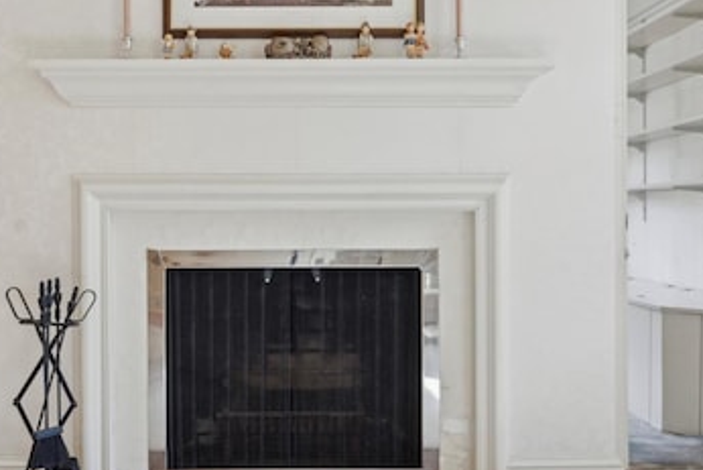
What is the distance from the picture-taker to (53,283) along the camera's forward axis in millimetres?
3036

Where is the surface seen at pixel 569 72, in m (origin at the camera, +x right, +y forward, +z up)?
(0.81, 3.28, 0.60)

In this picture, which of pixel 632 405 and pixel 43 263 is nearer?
pixel 43 263

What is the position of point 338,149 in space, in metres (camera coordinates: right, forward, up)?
(-0.05, 3.24, 0.32)

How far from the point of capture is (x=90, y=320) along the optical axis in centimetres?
318

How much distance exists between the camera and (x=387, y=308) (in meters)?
3.36

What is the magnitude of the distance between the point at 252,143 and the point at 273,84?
0.81ft

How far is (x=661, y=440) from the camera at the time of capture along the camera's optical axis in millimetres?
3998

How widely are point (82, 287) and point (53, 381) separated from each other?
1.21ft

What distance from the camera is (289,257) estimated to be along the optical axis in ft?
10.8

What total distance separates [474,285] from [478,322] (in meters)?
0.14

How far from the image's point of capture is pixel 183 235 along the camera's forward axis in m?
3.25

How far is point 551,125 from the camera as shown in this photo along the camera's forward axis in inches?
129

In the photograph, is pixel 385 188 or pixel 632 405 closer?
pixel 385 188

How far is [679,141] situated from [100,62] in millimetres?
3743

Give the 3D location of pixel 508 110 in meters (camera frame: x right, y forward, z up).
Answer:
(0.58, 3.27, 0.46)

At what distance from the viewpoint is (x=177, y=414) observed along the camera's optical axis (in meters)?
3.30

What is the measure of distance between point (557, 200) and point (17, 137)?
2.03 metres

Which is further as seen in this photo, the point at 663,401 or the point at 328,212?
the point at 663,401

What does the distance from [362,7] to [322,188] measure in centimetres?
70

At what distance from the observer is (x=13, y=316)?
3.18m
